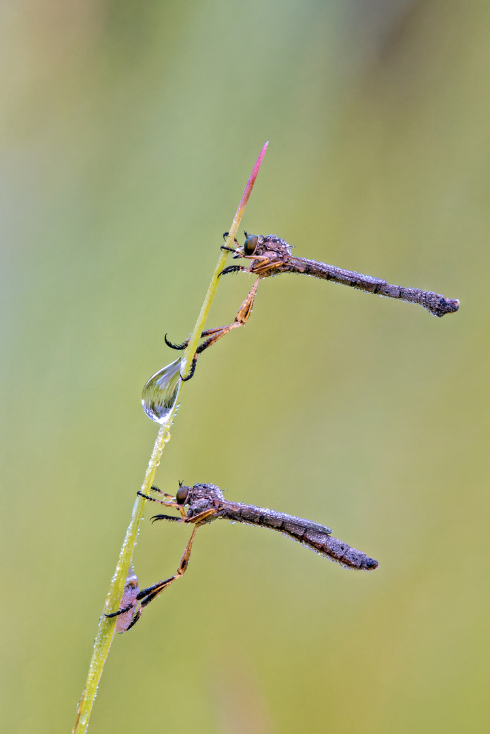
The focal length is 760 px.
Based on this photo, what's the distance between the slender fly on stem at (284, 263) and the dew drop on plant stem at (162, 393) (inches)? Straight line: 0.4 inches.
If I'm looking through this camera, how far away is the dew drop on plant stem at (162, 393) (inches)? 1.6 inches from the camera.
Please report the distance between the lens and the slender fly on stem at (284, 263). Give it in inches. Approximately 1.8 inches.
